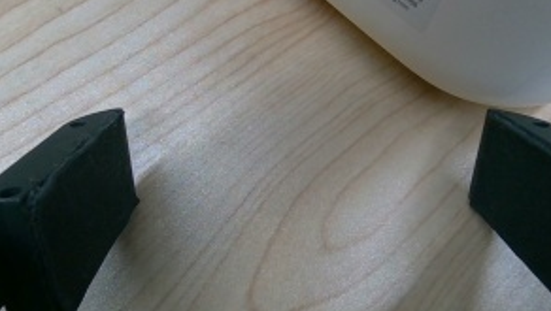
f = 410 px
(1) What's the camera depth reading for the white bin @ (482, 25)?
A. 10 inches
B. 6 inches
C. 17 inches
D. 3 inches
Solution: D. 3 inches
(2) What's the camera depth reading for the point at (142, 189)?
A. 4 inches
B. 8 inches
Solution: A. 4 inches
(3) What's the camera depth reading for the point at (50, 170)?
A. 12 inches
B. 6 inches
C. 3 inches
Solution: C. 3 inches
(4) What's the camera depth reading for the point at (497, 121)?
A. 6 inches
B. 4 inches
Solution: B. 4 inches
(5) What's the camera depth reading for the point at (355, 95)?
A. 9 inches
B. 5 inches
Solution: B. 5 inches
